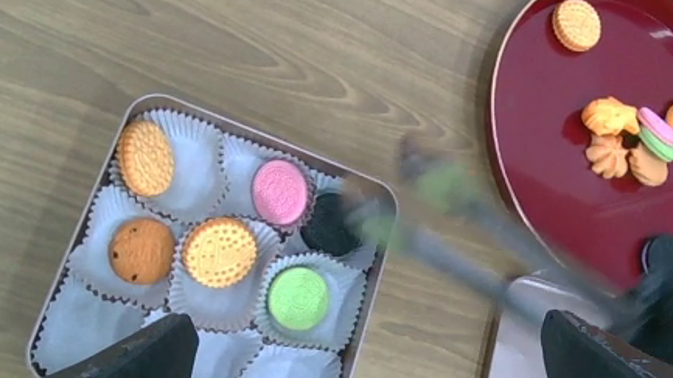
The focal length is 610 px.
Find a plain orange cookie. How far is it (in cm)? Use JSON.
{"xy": [221, 246], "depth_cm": 38.1}
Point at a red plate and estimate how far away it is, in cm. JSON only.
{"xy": [653, 55], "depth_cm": 57.1}
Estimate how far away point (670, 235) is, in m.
0.534
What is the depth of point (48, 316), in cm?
34.5
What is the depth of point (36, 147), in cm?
38.1
